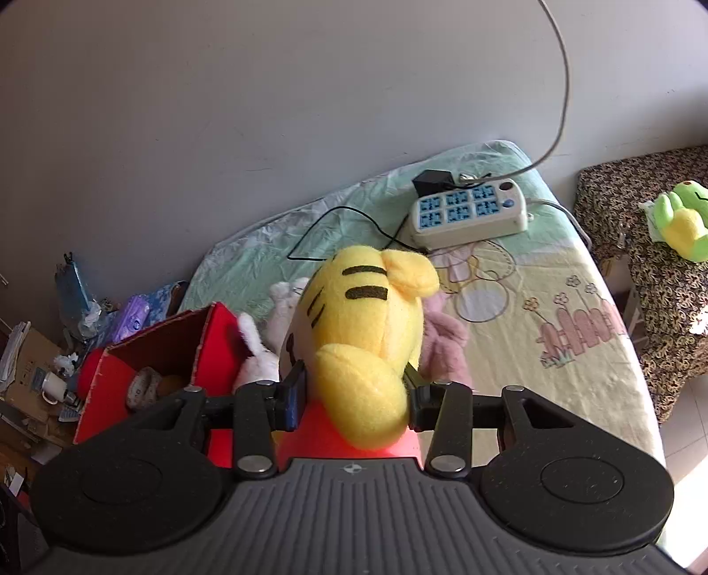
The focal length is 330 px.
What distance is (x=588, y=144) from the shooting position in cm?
54.7

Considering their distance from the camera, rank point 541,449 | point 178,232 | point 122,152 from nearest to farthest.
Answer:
point 541,449 → point 122,152 → point 178,232

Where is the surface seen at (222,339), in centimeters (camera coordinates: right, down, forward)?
(-14.9, 6.0, 35.2)

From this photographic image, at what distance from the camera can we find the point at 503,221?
1.296ft

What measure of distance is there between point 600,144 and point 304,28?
664mm

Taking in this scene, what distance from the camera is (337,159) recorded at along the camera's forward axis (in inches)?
25.28

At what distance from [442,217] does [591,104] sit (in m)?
0.48

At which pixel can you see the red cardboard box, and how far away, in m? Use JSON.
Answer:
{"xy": [146, 349], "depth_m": 0.432}

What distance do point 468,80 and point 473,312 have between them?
1.452 ft

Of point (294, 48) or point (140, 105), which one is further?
point (140, 105)

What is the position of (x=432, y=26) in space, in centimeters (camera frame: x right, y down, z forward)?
(13.7, -45.6, 43.2)

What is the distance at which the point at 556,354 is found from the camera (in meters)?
0.28

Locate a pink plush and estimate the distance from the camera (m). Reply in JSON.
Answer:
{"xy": [444, 340], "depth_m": 0.316}

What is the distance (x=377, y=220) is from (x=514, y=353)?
0.34 m

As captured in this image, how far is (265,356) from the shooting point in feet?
1.09

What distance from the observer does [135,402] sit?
435 millimetres

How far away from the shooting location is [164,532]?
0.03 m

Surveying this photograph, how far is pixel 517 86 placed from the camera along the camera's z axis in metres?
0.49

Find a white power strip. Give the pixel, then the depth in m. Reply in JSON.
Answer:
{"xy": [468, 212], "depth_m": 0.425}

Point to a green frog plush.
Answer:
(682,225)

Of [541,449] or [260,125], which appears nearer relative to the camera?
[541,449]

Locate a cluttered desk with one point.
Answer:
(40, 376)

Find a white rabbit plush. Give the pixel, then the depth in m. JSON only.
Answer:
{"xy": [259, 354], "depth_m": 0.338}
